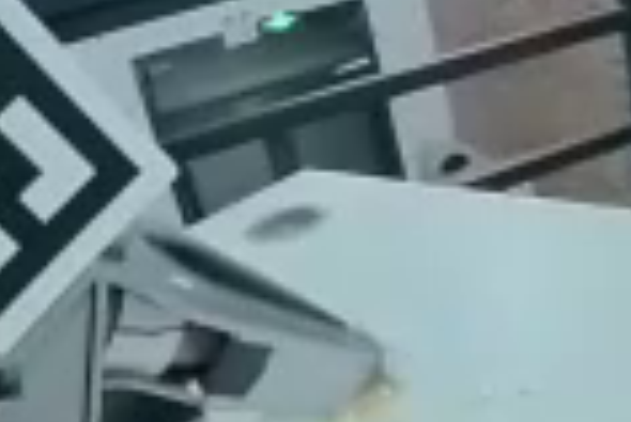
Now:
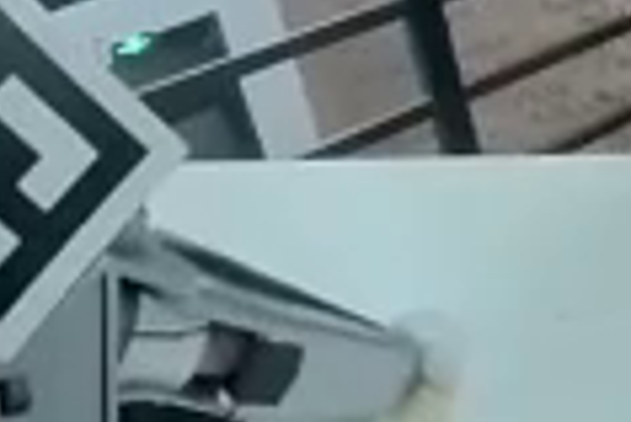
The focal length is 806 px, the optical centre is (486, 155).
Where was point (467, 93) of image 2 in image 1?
out of view
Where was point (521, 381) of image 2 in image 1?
out of view
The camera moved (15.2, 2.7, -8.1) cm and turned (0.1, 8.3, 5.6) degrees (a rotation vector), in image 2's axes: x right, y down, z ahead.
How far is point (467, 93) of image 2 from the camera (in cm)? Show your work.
Match in image 1: out of view, so can't triangulate
Depth by eye ≈ 138.9 cm
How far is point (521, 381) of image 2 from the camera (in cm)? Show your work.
Match in image 1: out of view, so can't triangulate
Depth by eye ≈ 29.7 cm
